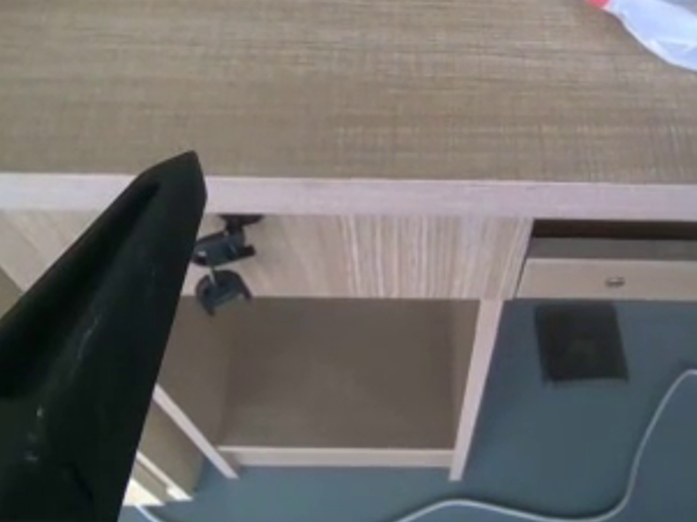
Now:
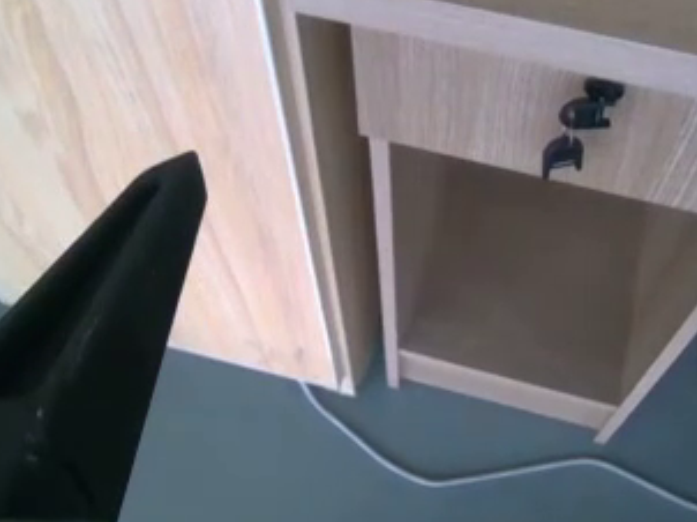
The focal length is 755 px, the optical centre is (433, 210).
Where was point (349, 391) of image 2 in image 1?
[184, 497]
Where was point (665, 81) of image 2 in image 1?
[283, 206]
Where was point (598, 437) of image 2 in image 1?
[452, 475]
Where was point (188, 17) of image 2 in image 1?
out of view
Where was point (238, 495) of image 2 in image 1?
out of view
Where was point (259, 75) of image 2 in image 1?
out of view
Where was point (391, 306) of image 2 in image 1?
[178, 418]
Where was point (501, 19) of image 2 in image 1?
[71, 179]
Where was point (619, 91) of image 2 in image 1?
[253, 213]
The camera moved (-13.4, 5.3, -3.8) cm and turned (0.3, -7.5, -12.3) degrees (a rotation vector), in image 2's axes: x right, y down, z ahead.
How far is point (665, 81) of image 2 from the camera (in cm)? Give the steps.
Match in image 1: (283, 206)
Lens distortion: small
Corrected for the turn = (283, 206) rotated by (-0.3, 7.5, 12.3) degrees = (387, 189)
Disparity in x = 387 - 665 = -278 px
Pixels from centre = 387 - 433 = -46 px
Depth = (focal length * move right - pixels from centre * move ahead) / disparity = (755 * (-13.4) - (-46) * (-3.8)) / (-278) = (-10117 - 174.8) / (-278) = -10291.8 / (-278) = 37.0 cm
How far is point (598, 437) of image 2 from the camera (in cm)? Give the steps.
Match in image 1: (452, 475)
Lens distortion: small
Corrected for the turn = (452, 475) rotated by (-0.3, 7.5, 12.3) degrees = (493, 490)
Disparity in x = 493 - 598 = -105 px
Pixels from centre = 493 - 433 = 60 px
Depth = (focal length * move right - pixels from centre * move ahead) / disparity = (755 * (-13.4) - 60 * (-3.8)) / (-105) = (-10117 - (-228)) / (-105) = -9889 / (-105) = 94.2 cm
